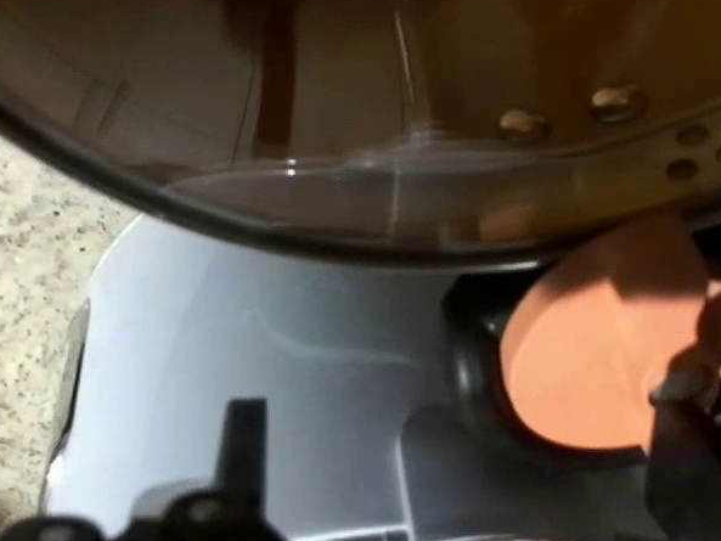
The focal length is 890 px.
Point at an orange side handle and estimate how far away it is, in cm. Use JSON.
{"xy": [584, 371], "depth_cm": 17.7}
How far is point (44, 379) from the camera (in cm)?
47.2
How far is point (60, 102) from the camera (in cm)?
13.4
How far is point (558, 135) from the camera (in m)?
0.172
